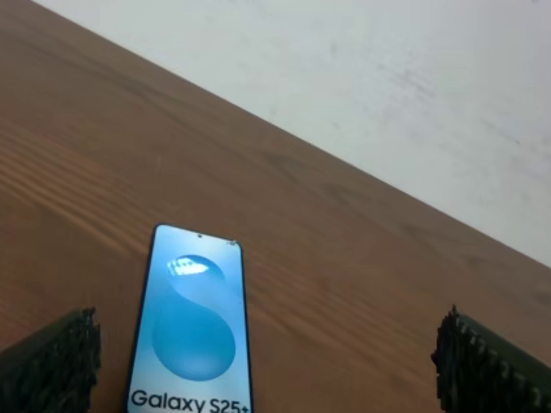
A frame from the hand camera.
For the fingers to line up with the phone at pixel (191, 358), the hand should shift 4.9 centimeters to the left.
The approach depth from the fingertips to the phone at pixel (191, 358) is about 11.8 centimeters.
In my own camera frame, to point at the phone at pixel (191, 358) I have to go down.
